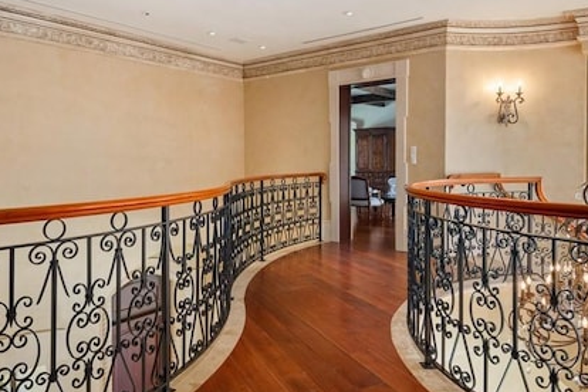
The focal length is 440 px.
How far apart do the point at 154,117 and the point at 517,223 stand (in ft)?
16.0

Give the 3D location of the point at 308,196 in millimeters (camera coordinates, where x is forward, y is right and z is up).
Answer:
(6676, 217, -3)

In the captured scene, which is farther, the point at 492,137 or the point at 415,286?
the point at 492,137

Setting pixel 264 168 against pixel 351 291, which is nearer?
pixel 351 291

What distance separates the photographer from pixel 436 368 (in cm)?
284

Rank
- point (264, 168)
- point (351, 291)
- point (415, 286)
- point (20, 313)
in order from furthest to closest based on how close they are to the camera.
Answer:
1. point (264, 168)
2. point (20, 313)
3. point (351, 291)
4. point (415, 286)

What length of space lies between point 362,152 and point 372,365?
361 inches

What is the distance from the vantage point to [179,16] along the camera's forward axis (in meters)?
5.06

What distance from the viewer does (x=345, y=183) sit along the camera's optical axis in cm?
664

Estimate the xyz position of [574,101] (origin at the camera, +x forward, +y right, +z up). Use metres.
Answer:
(5.36, 3.35, 1.14)

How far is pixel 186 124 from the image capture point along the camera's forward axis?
6770 mm

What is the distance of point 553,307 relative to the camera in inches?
84.8

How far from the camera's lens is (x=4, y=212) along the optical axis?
1778 mm

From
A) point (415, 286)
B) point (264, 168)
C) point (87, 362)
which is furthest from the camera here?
point (264, 168)

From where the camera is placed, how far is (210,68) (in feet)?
23.3

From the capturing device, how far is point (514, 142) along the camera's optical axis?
5.64 meters

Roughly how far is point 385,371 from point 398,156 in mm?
3668

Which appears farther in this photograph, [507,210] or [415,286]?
[415,286]

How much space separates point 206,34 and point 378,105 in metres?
6.33

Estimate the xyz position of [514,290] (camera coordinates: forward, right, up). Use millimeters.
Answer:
(2319, 1125, -478)

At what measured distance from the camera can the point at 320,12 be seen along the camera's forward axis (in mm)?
4969

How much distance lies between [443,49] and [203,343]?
14.7 feet

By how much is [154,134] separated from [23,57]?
75.1 inches
